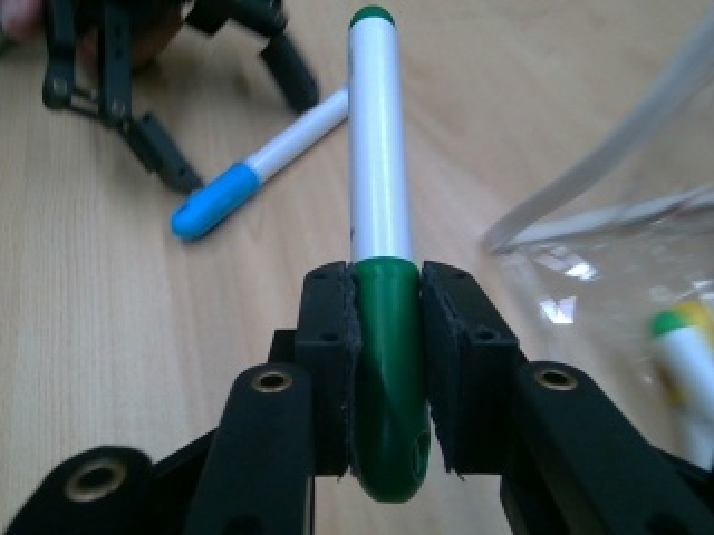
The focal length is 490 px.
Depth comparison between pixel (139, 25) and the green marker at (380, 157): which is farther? pixel (139, 25)
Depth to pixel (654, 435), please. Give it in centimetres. 19.5 cm
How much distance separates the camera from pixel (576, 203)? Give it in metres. 0.260 m
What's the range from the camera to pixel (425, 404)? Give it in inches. 3.6 in
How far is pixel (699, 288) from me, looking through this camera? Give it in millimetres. 237 mm
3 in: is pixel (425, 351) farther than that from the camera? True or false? true
